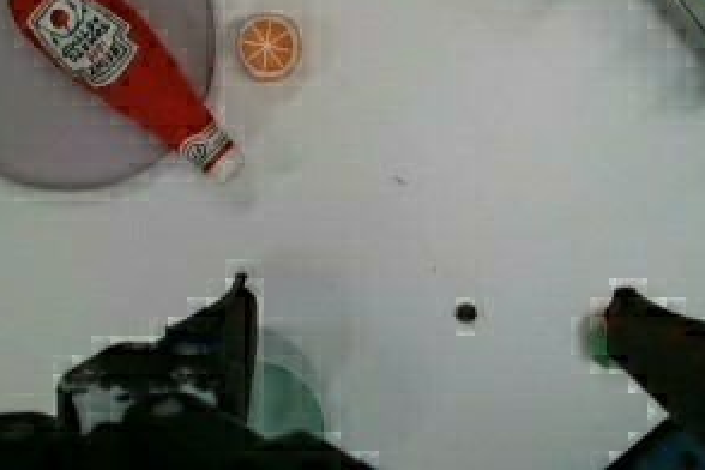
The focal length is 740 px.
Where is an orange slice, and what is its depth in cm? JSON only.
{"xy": [267, 37], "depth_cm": 55.5}
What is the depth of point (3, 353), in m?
0.584
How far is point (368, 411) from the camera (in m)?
0.574
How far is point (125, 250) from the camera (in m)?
0.591
